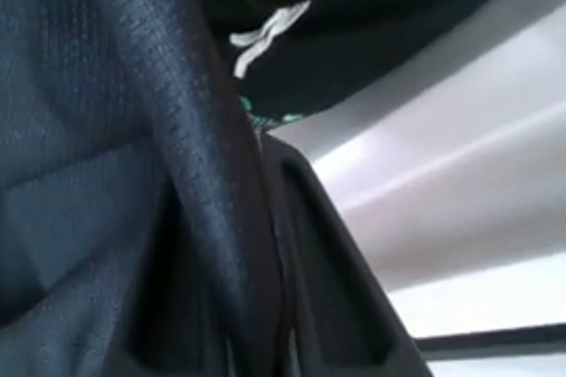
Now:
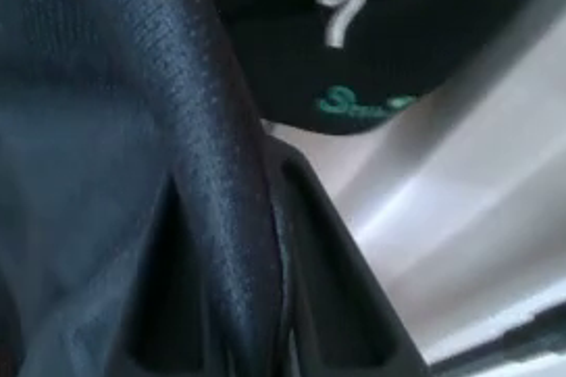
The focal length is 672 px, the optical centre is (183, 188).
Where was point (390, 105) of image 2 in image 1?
[282, 118]
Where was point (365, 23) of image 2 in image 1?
[267, 60]
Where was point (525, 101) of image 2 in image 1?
[397, 136]
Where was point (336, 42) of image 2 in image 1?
[239, 73]
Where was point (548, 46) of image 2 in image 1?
[421, 101]
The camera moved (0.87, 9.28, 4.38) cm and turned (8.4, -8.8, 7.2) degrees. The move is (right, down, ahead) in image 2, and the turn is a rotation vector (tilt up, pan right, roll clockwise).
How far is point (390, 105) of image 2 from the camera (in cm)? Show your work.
In image 1: (282, 118)
Lens distortion: small
With the camera's turn undone = (282, 118) rotated by (-8.4, 8.8, -7.2) degrees = (386, 197)
Parallax in y = 197 - 105 = 92 px
Pixels from centre = 197 - 188 = 9 px
Depth = (focal length * move down - pixels from centre * move ahead) / parallax = (672 * 9.28 - 9 * 4.38) / 92 = (6236.16 - 39.42) / 92 = 6196.74 / 92 = 67.4 cm
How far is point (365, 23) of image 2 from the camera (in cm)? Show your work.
In image 1: (267, 60)
Lens distortion: small
With the camera's turn undone = (267, 60) rotated by (-8.4, 8.8, -7.2) degrees = (361, 142)
Parallax in y = 142 - 23 = 119 px
Pixels from centre = 142 - 188 = -46 px
Depth = (focal length * move down - pixels from centre * move ahead) / parallax = (672 * 9.28 - (-46) * 4.38) / 119 = (6236.16 - (-201.48)) / 119 = 6437.64 / 119 = 54.1 cm
